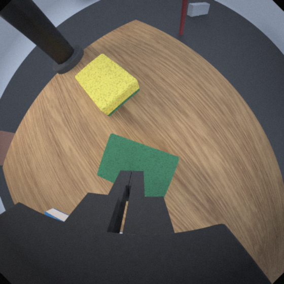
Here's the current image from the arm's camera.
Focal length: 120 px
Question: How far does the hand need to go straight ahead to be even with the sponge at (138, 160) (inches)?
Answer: 0.5 in

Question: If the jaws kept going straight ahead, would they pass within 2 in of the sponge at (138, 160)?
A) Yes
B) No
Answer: A

